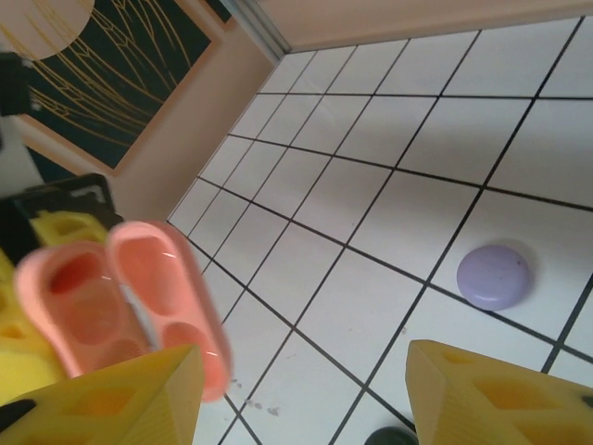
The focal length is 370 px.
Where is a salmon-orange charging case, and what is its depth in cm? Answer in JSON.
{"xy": [70, 296], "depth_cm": 10.5}
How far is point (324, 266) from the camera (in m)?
0.389
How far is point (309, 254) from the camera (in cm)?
41.1
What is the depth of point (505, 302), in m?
0.253
